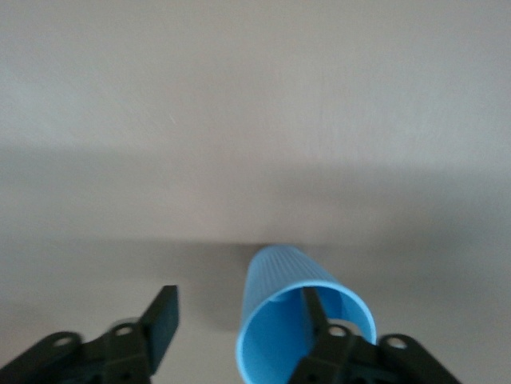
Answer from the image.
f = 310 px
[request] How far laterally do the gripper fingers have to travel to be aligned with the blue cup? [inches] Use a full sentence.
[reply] To be in line with the blue cup, the fingertips should slide 0.8 inches right.
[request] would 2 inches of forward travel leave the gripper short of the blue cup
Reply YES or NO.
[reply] NO
